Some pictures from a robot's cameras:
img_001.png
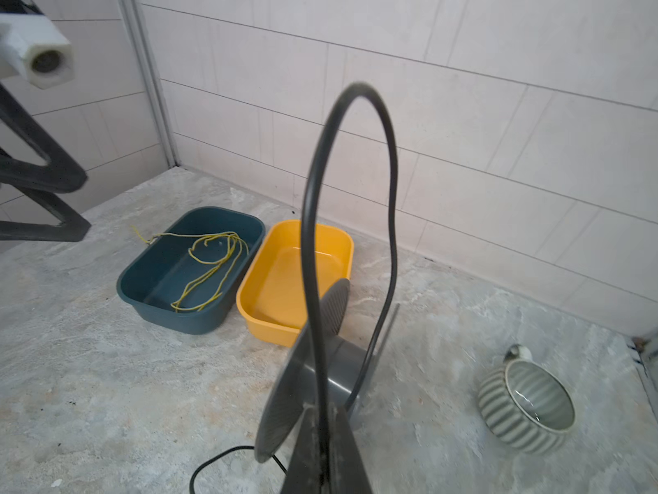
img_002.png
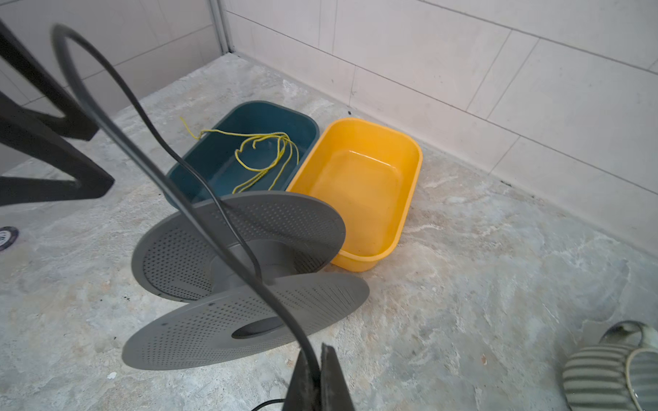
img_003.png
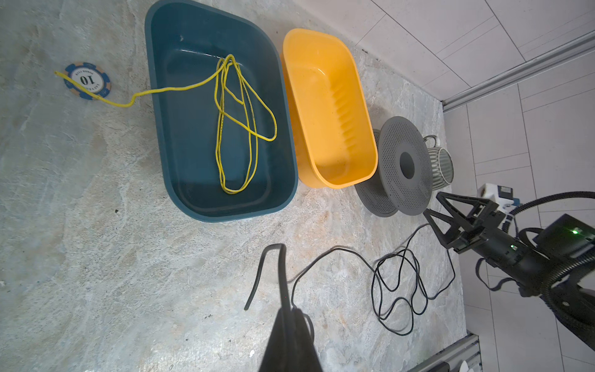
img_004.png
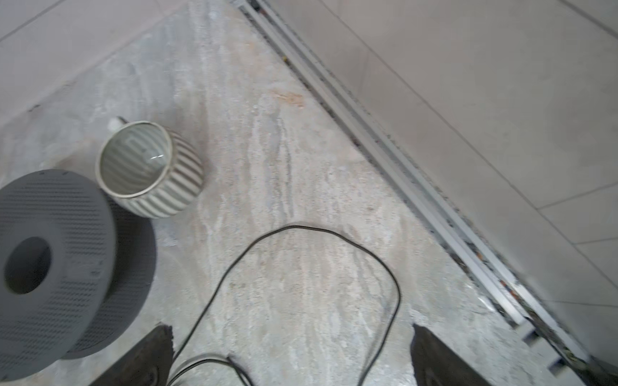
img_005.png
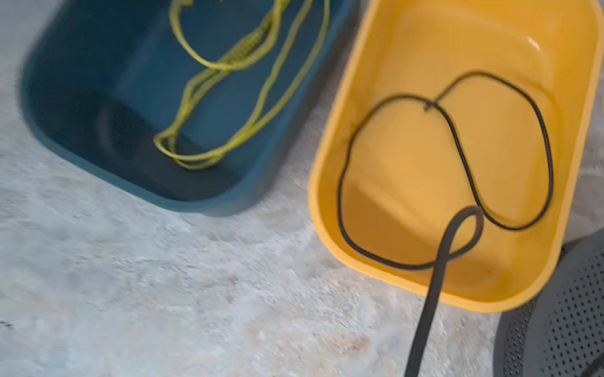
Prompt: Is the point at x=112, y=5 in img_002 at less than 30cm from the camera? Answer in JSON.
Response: {"answer": false}

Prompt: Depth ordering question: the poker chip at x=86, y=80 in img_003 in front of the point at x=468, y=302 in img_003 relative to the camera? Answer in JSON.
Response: {"answer": true}

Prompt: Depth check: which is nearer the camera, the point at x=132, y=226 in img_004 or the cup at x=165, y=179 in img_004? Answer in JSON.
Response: {"answer": "cup at x=165, y=179 in img_004"}

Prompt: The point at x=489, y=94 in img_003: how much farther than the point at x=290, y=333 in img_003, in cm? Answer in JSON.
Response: {"answer_cm": 59.6}

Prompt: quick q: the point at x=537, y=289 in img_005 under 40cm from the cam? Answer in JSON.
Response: {"answer": true}

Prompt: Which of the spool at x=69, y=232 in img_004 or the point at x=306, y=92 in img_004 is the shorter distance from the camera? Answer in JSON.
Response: {"answer": "spool at x=69, y=232 in img_004"}

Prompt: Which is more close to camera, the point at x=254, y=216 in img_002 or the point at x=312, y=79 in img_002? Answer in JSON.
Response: {"answer": "point at x=254, y=216 in img_002"}

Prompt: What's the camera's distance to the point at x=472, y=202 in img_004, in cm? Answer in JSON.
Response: {"answer_cm": 30.6}

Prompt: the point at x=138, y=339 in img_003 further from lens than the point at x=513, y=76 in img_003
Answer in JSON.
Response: {"answer": false}

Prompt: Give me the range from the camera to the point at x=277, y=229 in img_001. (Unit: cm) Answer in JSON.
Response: {"answer_cm": 55.4}

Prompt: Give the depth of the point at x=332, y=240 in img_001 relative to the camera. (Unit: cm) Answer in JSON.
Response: {"answer_cm": 57.8}

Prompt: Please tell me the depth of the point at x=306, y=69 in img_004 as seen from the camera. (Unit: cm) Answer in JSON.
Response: {"answer_cm": 38.0}

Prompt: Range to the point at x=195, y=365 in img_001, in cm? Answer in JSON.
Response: {"answer_cm": 39.3}

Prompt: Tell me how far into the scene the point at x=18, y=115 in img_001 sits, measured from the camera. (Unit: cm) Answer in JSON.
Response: {"answer_cm": 14.5}

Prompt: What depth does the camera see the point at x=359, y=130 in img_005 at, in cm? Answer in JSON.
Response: {"answer_cm": 34.4}

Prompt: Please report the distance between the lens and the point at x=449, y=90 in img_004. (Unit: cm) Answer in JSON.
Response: {"answer_cm": 25.6}

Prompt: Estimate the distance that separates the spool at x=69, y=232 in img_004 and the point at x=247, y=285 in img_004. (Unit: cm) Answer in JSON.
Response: {"answer_cm": 19.6}

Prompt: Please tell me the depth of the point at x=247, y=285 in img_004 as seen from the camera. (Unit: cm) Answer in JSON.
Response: {"answer_cm": 27.5}

